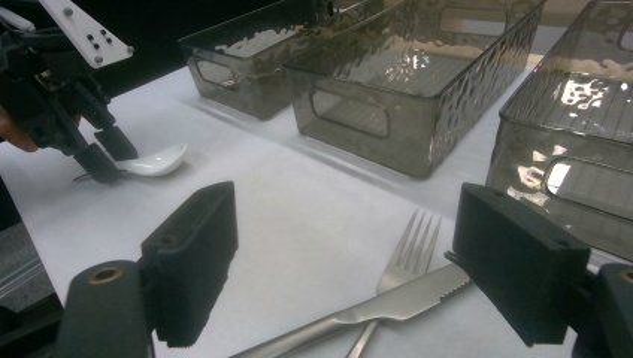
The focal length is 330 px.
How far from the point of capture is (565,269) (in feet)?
0.22

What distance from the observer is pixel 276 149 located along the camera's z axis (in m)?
0.33

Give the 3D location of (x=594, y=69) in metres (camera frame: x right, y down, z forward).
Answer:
(0.306, -0.121, 0.354)

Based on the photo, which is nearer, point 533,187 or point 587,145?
point 587,145

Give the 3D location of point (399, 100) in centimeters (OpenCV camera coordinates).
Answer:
(6.0, -5.6, 23.3)

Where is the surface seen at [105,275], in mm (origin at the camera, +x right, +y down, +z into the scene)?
(-40, 18, 61)

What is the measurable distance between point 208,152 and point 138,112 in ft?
0.58

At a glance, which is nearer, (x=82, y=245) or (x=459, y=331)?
(x=459, y=331)

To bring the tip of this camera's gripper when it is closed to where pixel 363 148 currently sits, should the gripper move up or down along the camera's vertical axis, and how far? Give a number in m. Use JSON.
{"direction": "up", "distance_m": 0.034}

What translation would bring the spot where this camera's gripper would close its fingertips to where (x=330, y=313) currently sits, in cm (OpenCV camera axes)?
(0.0, 7.5, 8.3)

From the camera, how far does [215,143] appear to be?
359 millimetres

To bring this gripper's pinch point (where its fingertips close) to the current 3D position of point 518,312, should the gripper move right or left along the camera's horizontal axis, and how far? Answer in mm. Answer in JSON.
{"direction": "right", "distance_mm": 40}

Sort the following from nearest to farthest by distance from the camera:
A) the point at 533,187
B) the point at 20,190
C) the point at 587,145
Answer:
the point at 587,145, the point at 533,187, the point at 20,190

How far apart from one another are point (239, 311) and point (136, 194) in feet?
0.58

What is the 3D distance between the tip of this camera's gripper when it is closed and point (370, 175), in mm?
178

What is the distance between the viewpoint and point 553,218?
8.07 inches

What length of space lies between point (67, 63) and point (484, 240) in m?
0.33

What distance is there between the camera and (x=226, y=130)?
0.38m

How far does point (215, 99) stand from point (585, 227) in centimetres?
40.5

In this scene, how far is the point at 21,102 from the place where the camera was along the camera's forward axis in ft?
0.83

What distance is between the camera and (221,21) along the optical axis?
2.153 feet

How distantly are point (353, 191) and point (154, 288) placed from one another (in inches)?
8.59

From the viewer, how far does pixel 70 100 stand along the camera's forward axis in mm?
302

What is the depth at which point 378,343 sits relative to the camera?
17.9cm

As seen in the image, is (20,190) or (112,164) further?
(20,190)

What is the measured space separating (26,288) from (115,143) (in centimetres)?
112.9

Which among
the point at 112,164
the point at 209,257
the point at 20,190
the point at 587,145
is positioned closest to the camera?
the point at 209,257
